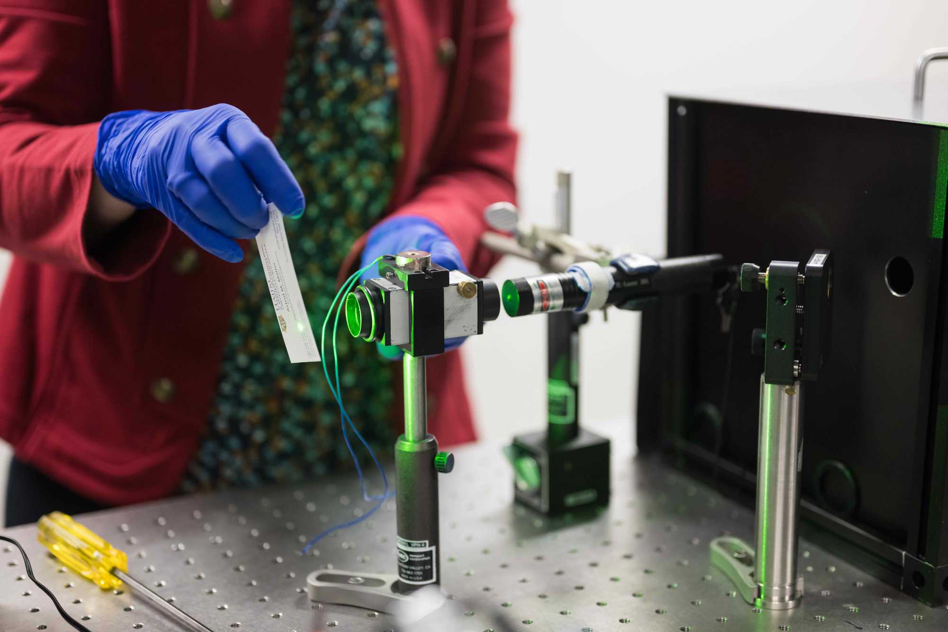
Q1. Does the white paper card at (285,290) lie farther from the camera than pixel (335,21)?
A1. No

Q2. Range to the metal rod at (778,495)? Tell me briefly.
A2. That's 934 millimetres.

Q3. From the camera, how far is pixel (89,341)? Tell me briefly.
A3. Looks like 1150 millimetres.

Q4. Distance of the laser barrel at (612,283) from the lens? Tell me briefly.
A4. Somewhere near 978 millimetres.

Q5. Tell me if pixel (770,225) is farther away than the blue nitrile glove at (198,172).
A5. Yes

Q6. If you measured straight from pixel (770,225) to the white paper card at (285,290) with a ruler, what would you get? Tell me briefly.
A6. Around 360 millimetres, point to point.

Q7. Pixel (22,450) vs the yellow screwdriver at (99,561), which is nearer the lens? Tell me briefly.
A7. The nearer one is the yellow screwdriver at (99,561).

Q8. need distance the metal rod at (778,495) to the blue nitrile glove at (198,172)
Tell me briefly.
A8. Close to 408 millimetres.

